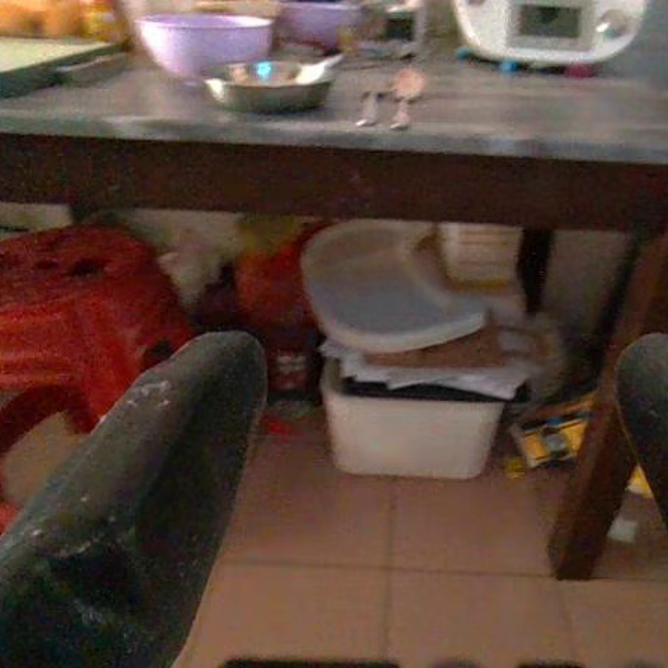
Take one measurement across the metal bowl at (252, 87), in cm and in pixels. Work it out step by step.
Physical span ≈ 10.9 cm
Opposite edges: (208, 87), (329, 87)
Span in pixels = 329 - 208 = 121 px
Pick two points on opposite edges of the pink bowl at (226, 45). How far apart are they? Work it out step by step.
Physical span ≈ 12.5 cm
Opposite edges: (145, 45), (270, 45)
Span in pixels = 270 - 145 = 125 px
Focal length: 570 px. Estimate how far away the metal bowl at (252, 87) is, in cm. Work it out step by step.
Depth = focal length * physical span / span in pixels = 570 * 10.9 / 121 = 51.3 cm
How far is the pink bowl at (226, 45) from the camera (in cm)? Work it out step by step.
Depth = focal length * physical span / span in pixels = 570 * 12.5 / 125 = 57.0 cm
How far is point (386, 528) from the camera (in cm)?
93.7
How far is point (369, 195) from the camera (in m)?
0.517
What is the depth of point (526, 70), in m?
0.773
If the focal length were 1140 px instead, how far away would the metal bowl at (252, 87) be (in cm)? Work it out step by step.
Depth = focal length * physical span / span in pixels = 1140 * 10.9 / 121 = 102.7 cm
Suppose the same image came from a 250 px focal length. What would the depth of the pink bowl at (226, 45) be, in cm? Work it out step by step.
Depth = focal length * physical span / span in pixels = 250 * 12.5 / 125 = 25.0 cm
